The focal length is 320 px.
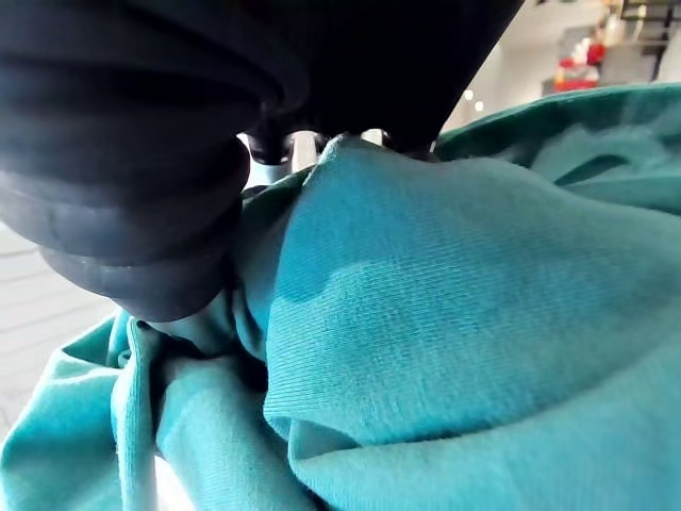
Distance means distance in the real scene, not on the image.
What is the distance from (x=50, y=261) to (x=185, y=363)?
0.122 feet

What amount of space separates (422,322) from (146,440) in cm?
7.0

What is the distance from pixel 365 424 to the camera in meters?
0.055

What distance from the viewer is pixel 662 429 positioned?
4.0 cm

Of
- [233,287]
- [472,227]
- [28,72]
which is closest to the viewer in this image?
[28,72]

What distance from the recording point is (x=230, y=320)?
79mm

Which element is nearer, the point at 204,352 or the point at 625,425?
the point at 625,425

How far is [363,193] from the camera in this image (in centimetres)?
6.0

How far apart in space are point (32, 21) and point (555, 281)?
8.2 cm

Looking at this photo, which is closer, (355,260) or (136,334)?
(355,260)

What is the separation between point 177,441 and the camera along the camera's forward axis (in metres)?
0.072

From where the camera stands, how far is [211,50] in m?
0.041

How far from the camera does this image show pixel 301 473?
0.063 meters

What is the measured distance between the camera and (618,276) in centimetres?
4.9

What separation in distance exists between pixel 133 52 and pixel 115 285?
1.66 inches

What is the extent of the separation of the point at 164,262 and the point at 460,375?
0.185 ft

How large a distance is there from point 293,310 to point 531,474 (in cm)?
4.4

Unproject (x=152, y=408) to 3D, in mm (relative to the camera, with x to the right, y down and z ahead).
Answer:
(-44, 35, 81)

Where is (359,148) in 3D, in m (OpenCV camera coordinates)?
(0.006, -0.024, 0.066)

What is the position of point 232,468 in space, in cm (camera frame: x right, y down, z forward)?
(-2.0, 4.0, 6.5)

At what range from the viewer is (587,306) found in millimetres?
51

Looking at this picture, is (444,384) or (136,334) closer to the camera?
(444,384)

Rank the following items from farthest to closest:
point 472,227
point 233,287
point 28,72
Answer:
1. point 233,287
2. point 472,227
3. point 28,72
